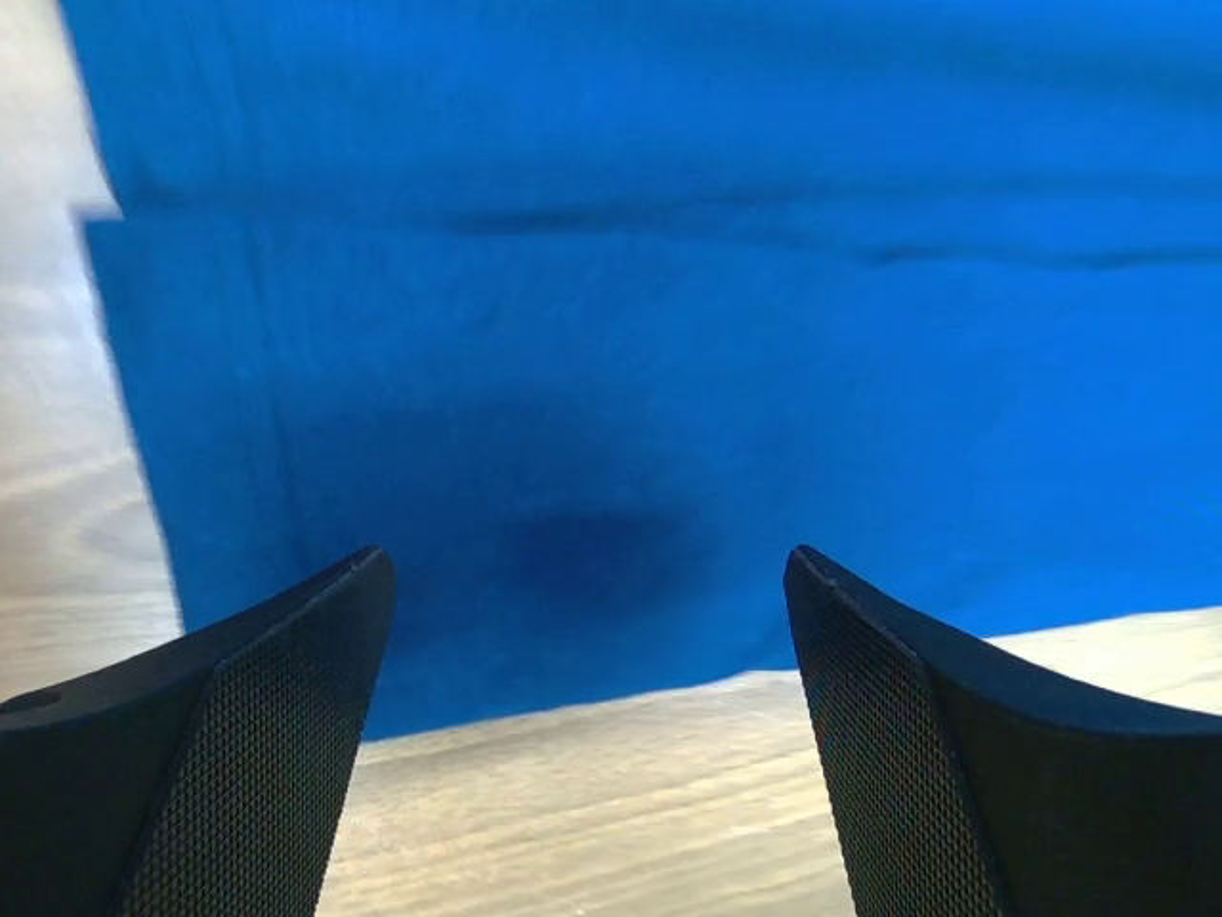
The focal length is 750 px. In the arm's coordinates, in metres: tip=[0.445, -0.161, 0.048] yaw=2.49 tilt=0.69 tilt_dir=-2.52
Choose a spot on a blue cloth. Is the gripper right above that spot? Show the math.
Blue cloth: pixel (587, 306)
Spot straight below the gripper: (567, 534)
Offset right in the picture ≈ 0.005 m
Offset up in the picture ≈ 0.049 m
Picture right, in the arm's axes = (cos(yaw), sin(yaw)) = (cos(2.49), sin(2.49)) = (-0.795, 0.606)
Picture up, in the arm's axes = (-sin(yaw), cos(yaw)) = (-0.606, -0.795)
Move = offset right × picture right + offset up × picture up = 0.005 × (-0.795, 0.606) + 0.049 × (-0.606, -0.795) = (-0.034, -0.036) m
Goal = tip + move = (0.445, -0.161) + (-0.034, -0.036) = (0.411, -0.197) m
Length of the move = √((-0.034)² + (-0.036)²) = 0.050 m
Lined up (within 0.02 m)? 0.050 ≥ 0.02, so no
